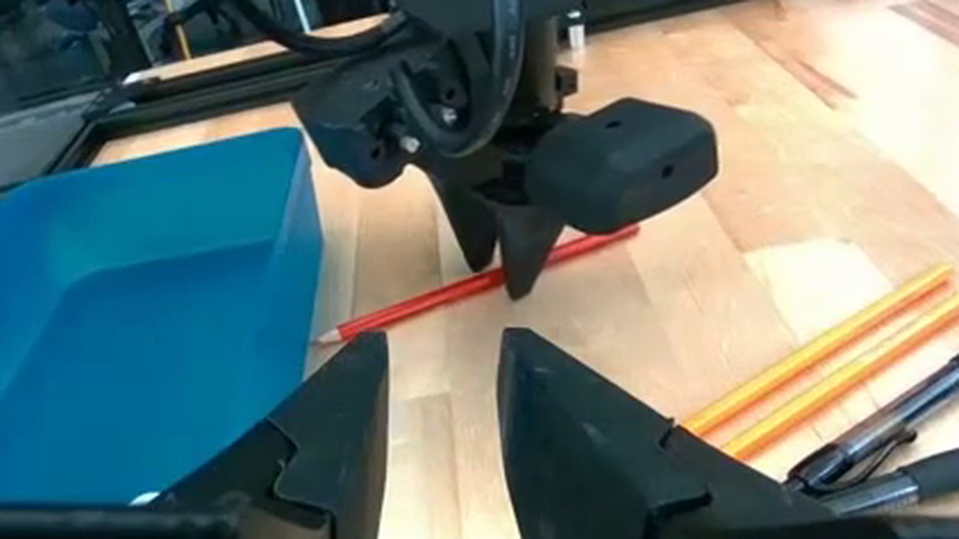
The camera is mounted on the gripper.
If one sentence says the orange pencil at <951, 308> is not left of centre and another says the orange pencil at <951, 308> is not right of centre, which sentence is wrong, the second or the first?
the second
Going to the red pencil at <487, 280> and then back again, does the gripper move rightward first, in the camera's view?
yes
Gust hitting the orange pencil at <951, 308> on its centre-facing side: would it move left or right in the photo?
right
Of the left or right border of the picture, which does the blue bin at <92, 351> sit away from?
right
